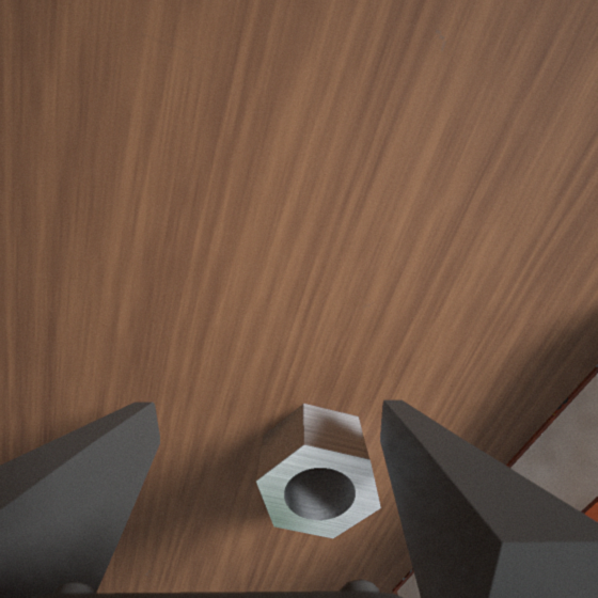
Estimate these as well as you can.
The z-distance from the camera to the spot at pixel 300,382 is 10.9 cm.
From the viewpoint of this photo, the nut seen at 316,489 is 11.4 cm away.
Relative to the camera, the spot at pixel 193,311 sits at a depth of 10.0 cm.
